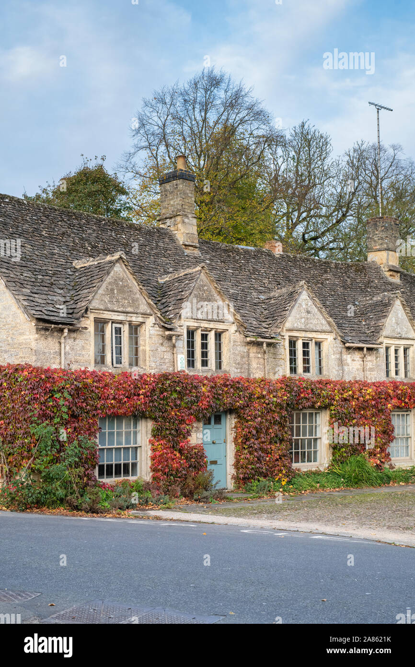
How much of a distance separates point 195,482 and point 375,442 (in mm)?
8284

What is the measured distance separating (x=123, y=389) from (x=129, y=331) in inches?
86.3

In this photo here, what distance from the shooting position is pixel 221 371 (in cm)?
2047

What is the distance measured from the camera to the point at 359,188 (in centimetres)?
4488

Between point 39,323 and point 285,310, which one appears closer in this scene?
point 39,323

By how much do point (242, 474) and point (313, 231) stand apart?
26.2 meters

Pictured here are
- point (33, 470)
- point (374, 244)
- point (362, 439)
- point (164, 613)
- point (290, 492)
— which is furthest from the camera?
point (374, 244)

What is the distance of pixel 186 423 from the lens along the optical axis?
18484mm

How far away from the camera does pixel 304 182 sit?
44.1 meters

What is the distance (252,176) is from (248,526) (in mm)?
29684

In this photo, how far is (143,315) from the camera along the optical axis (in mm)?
18812

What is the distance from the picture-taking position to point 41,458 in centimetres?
1497

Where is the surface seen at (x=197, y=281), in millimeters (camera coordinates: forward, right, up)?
(20344, -294, 1544)

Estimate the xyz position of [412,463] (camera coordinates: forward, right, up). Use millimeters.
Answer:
(25281, 7646, -4845)

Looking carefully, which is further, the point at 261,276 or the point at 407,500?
the point at 261,276

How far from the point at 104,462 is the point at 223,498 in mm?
3185

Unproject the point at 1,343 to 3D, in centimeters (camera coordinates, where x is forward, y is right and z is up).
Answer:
(1694, -515, -26)

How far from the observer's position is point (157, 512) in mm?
14844

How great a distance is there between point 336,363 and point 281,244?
8.06 meters

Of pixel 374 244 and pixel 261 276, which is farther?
pixel 374 244

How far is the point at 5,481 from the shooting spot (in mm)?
15297

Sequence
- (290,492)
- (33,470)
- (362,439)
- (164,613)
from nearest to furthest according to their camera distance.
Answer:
(164,613), (33,470), (290,492), (362,439)
